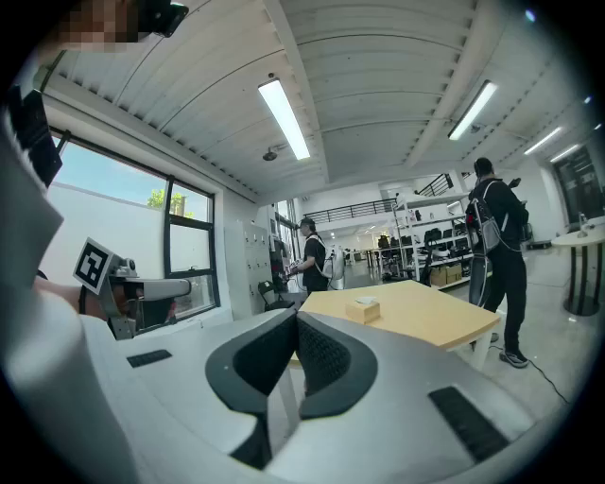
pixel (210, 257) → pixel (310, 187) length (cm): 249
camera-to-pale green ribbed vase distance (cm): No pale green ribbed vase visible
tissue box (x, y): (364, 309)
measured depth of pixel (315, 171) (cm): 280
